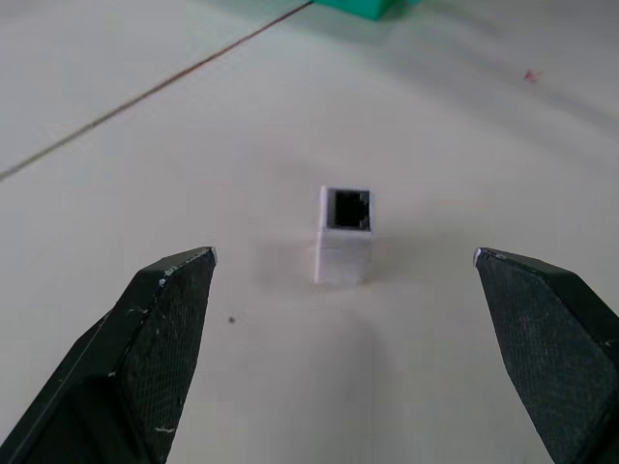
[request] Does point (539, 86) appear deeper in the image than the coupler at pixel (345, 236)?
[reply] Yes.
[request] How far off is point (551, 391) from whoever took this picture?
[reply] That's 7.1 cm.
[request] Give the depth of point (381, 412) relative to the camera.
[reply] The camera is 10.9 cm from point (381, 412).
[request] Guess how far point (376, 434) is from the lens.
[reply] Approximately 10.4 cm.
